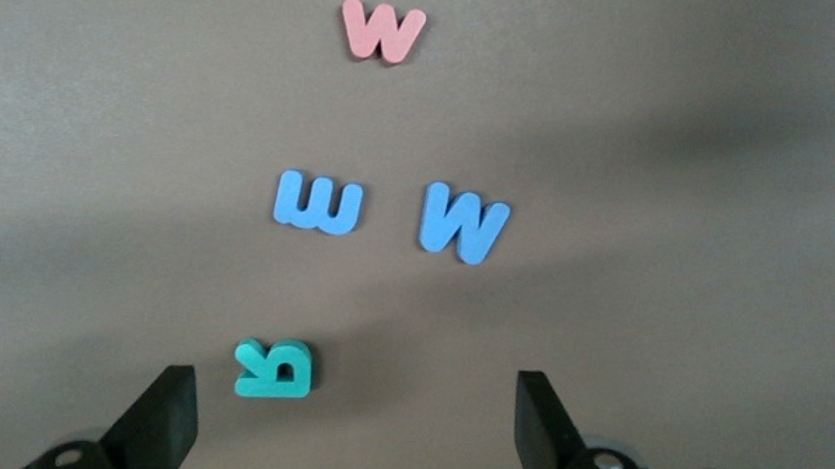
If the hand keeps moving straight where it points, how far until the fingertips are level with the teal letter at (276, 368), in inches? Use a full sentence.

Ignoring sideways offset, the teal letter at (276, 368) is ahead of the fingertips along the gripper's axis by 3.2 in.

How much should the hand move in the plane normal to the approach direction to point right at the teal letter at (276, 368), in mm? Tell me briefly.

Move 42 mm left and 26 mm down.

